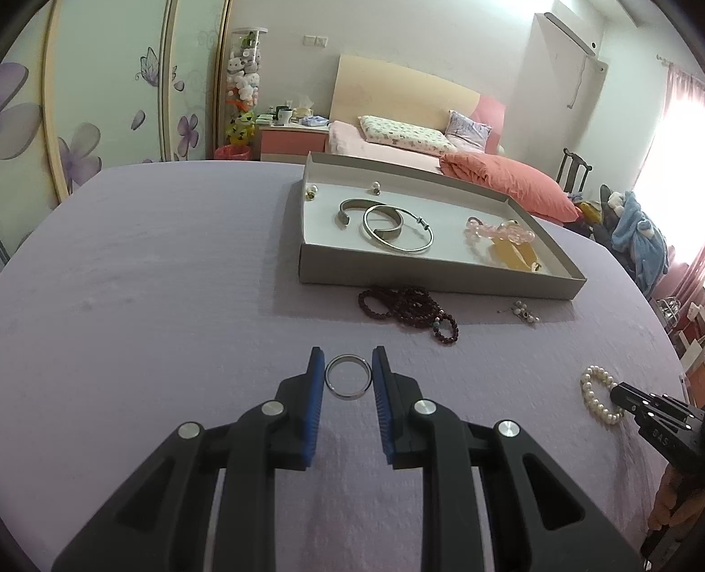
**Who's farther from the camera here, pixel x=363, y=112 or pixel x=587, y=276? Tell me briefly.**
Pixel x=363, y=112, it's more distant.

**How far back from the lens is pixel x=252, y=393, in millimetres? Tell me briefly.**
The depth is 136 mm.

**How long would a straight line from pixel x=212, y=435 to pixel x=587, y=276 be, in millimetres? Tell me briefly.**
It comes to 521 mm.

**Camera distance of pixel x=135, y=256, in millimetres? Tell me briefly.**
That's 185 mm.

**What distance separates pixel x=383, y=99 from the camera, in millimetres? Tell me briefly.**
I'd estimate 1752 mm.

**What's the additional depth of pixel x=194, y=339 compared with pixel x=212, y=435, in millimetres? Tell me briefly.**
It's 88 mm deeper.

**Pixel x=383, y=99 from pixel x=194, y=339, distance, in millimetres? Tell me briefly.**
Looks like 2188 mm.

